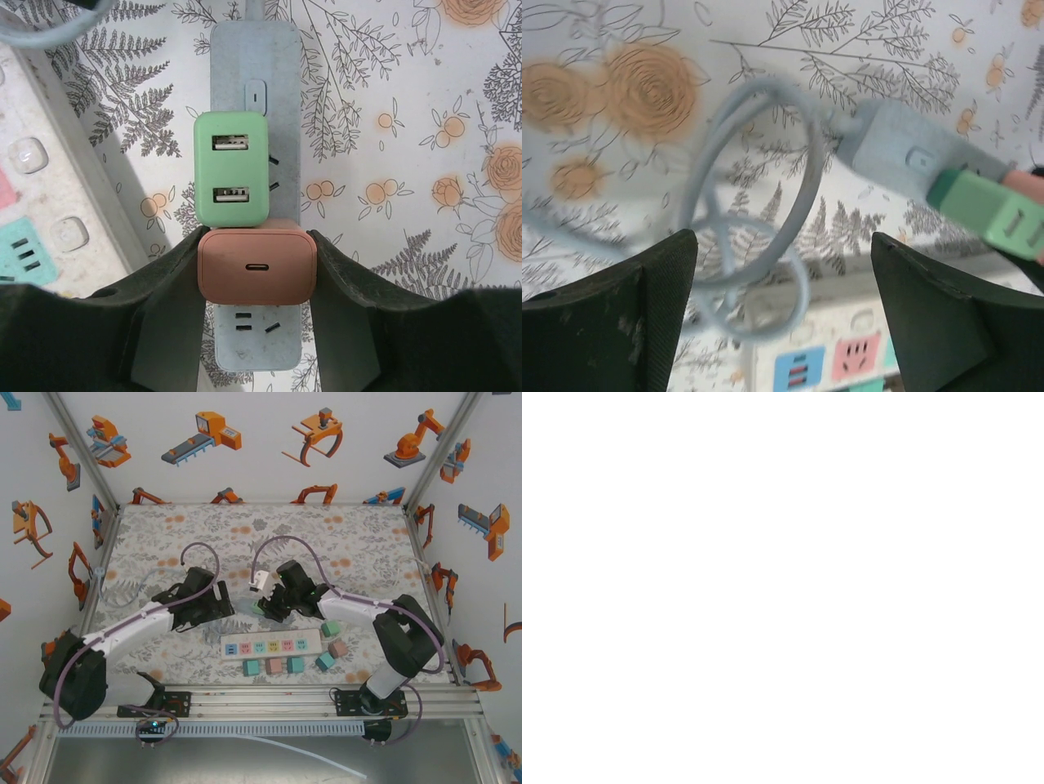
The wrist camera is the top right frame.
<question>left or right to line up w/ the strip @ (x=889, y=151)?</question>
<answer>right</answer>
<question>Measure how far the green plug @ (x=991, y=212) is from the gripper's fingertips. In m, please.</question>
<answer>0.098 metres</answer>
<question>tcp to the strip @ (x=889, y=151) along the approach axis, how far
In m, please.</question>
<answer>0.048 metres</answer>
